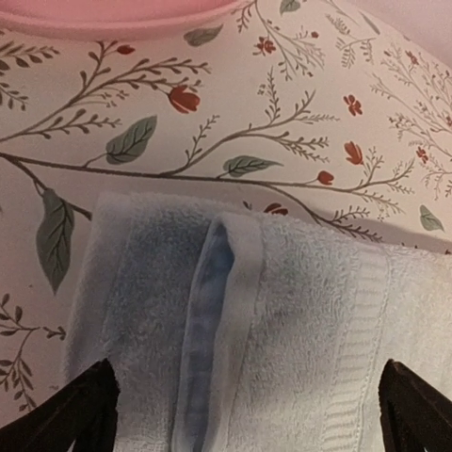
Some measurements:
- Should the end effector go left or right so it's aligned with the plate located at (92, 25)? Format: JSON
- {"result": "left"}
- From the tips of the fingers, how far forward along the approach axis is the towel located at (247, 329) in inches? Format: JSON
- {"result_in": 0.8}
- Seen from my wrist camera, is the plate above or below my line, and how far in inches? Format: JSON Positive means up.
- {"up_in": 4.5}
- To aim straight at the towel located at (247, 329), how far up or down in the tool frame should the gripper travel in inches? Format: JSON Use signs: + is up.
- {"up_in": 0.2}
